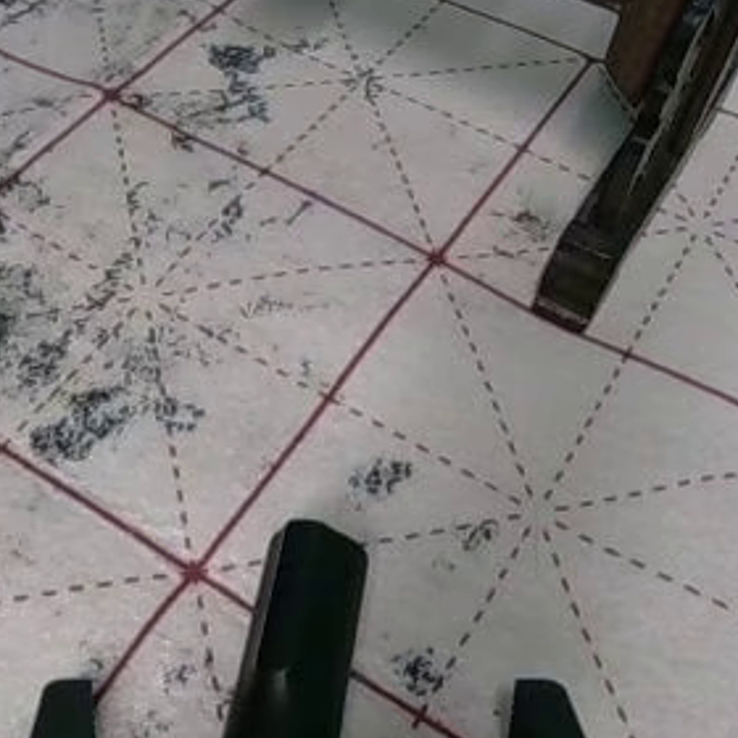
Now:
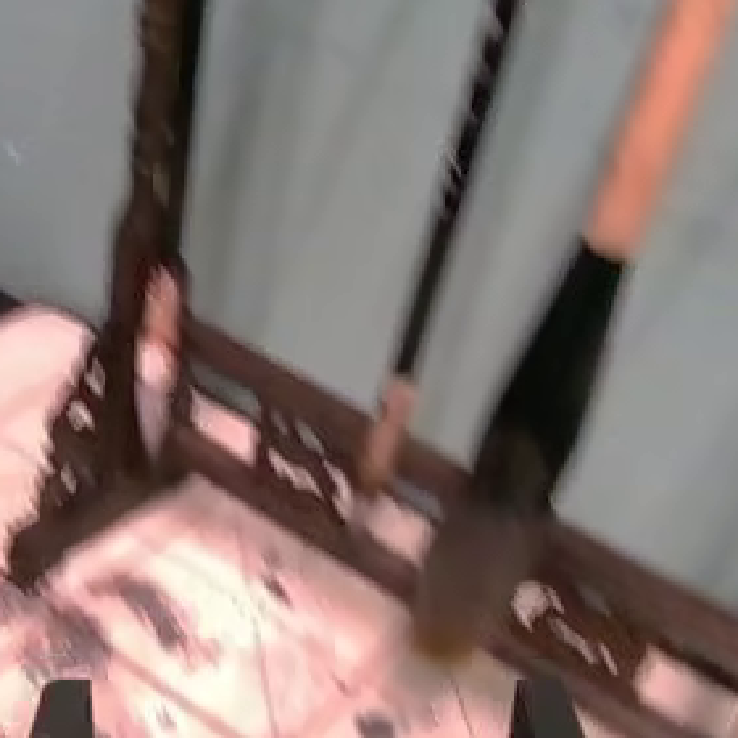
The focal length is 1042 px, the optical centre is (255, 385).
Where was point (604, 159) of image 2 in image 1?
out of view
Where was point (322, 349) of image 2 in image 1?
out of view
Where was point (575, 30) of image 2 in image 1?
out of view
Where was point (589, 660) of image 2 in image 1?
out of view
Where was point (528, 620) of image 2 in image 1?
out of view
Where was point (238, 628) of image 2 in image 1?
out of view
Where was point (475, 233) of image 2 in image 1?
out of view
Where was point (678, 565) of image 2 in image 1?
out of view
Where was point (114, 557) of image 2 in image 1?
out of view
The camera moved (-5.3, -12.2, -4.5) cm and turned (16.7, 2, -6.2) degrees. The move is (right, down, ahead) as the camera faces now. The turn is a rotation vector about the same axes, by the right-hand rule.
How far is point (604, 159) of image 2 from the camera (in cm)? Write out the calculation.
In image 1: out of view, so can't triangulate
Estimated depth: about 34.8 cm
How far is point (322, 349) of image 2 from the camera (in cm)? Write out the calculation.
In image 1: out of view, so can't triangulate
Estimated depth: about 45.0 cm
